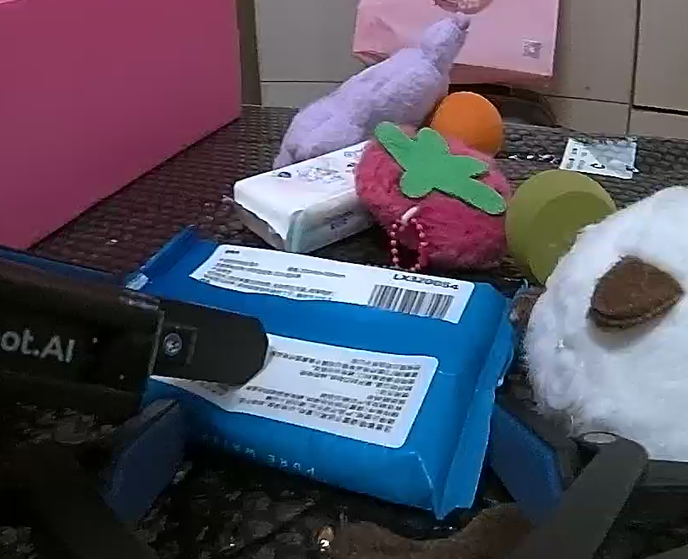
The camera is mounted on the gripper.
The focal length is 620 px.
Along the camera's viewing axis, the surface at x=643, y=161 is 31.5 centimeters out.
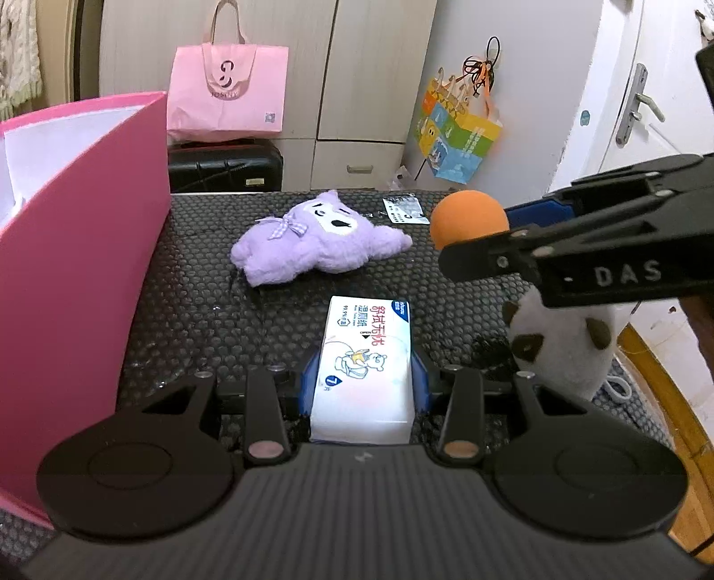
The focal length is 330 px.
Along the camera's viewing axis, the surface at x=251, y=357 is 17.2 centimeters out.
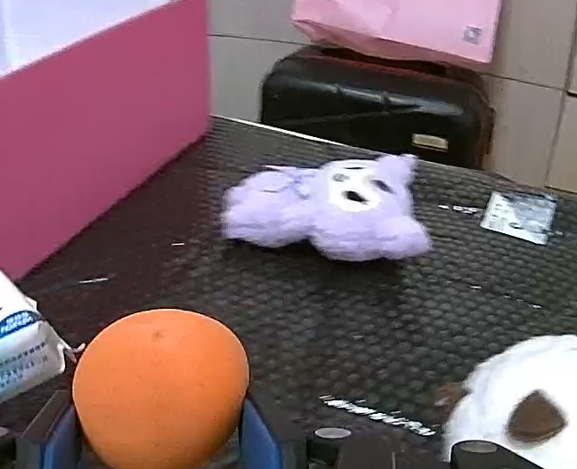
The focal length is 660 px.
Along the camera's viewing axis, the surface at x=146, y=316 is 14.2 centimeters out.
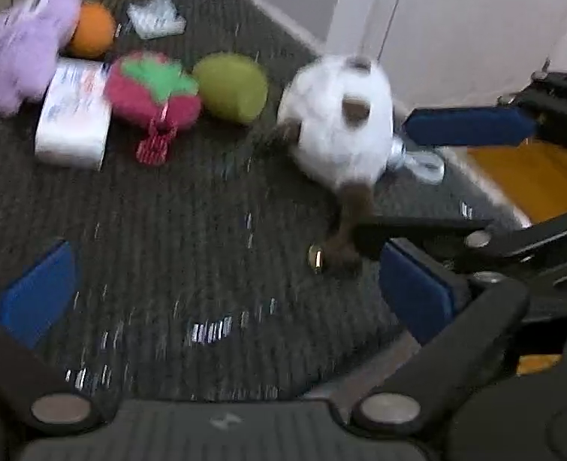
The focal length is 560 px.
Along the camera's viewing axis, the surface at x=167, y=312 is 26.9 centimeters out.
